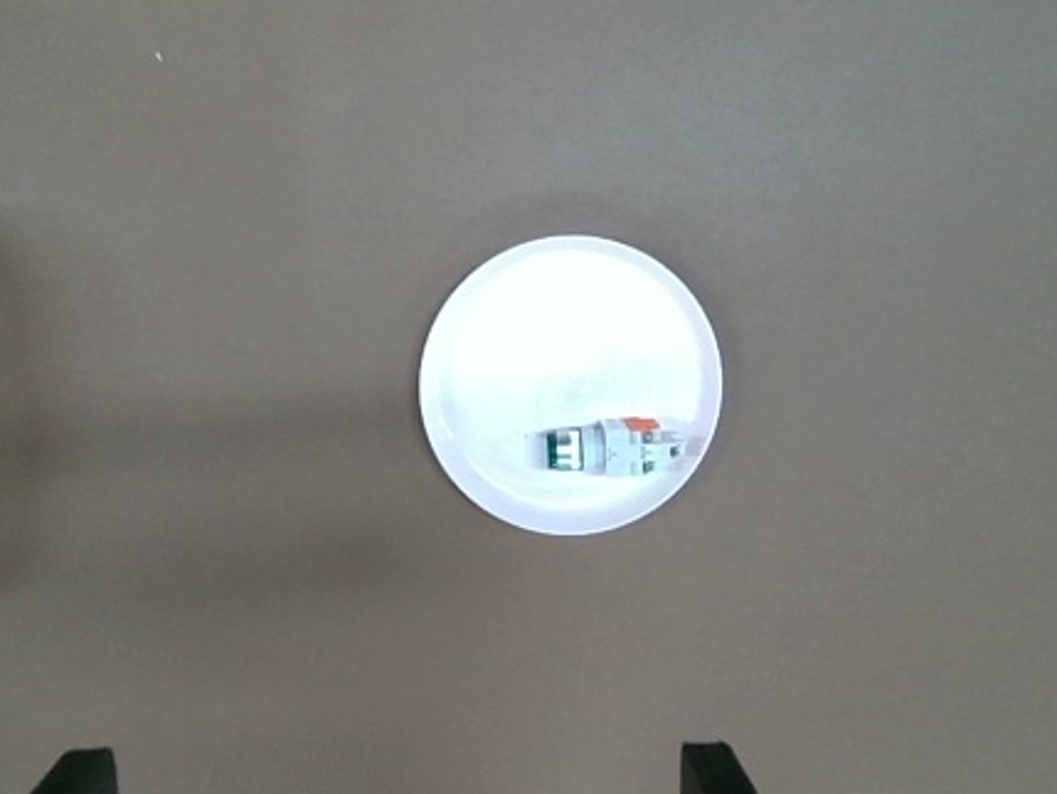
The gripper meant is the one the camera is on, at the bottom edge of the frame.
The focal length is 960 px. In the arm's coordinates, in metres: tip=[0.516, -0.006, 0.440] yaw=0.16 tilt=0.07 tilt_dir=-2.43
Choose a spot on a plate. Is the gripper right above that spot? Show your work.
Plate: at (570, 331)
Where the gripper would land: (482, 403)
Offset right in the picture: about 0.054 m
Offset up in the picture: about 0.044 m
Picture right, in the arm's axes = (cos(yaw), sin(yaw)) = (cos(0.16), sin(0.16)) = (0.987, 0.159)
Picture up, in the arm's axes = (-sin(yaw), cos(yaw)) = (-0.159, 0.987)
Move = offset right * picture right + offset up * picture up = 0.054 * (0.987, 0.159) + 0.044 * (-0.159, 0.987) = (0.046, 0.052) m
Target = tip + move = (0.516, -0.006) + (0.046, 0.052) = (0.562, 0.046) m
Length of the move = sqrt(0.046^2 + 0.052^2) = 0.069 m
Lined up (within 0.02 m)? 0.069 >= 0.02, so no
